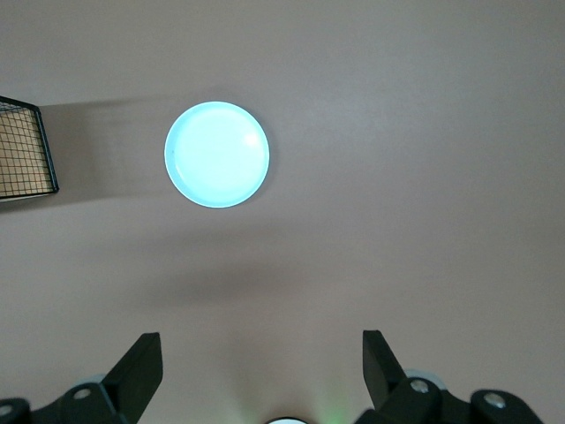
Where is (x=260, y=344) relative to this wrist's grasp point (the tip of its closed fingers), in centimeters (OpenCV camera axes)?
(-3.6, 19.7, 50.3)

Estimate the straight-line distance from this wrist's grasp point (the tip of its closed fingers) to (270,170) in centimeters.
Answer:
47.5

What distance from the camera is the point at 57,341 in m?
0.672

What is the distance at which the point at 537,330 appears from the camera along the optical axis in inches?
25.70

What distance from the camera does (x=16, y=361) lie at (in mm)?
678

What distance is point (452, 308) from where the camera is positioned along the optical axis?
2.131ft

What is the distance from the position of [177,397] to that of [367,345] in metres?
0.682

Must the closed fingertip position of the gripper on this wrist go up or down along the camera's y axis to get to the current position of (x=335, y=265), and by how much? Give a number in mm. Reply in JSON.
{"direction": "down", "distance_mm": 38}

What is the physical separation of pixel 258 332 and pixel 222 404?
0.569 feet

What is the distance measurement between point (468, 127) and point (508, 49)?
14.4cm

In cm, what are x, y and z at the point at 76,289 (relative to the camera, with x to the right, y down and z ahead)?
(-40.3, 14.7, 65.6)

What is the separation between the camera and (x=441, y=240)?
0.631m

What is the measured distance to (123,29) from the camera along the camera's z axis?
23.11 inches

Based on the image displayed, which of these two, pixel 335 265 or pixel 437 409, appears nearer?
pixel 437 409

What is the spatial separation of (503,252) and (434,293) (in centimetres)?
14.8

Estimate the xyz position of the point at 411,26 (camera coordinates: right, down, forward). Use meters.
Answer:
(0.217, -0.319, 0.579)

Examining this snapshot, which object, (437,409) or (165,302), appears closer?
(437,409)

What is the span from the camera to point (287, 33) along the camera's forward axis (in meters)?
0.584

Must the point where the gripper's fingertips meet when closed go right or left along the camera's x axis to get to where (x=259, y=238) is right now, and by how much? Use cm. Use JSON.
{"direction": "left", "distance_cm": 3.5}

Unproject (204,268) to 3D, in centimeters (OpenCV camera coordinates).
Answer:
(-15.2, 10.5, 64.7)

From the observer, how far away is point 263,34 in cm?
58.5

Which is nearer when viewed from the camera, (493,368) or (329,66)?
(329,66)

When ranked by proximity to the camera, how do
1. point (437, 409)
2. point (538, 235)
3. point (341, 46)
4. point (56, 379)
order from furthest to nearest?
1. point (56, 379)
2. point (538, 235)
3. point (341, 46)
4. point (437, 409)

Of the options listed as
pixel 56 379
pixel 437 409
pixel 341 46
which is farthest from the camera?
pixel 56 379

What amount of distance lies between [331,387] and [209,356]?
0.820 feet

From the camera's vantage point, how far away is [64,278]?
65.3 cm

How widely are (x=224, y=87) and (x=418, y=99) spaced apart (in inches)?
13.38
